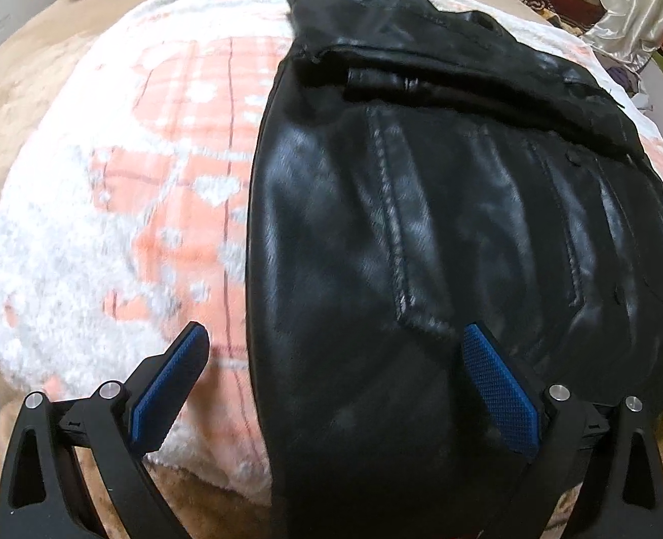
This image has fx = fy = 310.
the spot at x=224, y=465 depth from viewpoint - 0.11 metres
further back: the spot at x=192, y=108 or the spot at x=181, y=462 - the spot at x=192, y=108
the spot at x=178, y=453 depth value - 0.11 metres
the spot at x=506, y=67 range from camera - 0.21 metres
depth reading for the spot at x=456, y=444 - 0.11 metres
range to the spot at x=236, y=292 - 0.14 metres
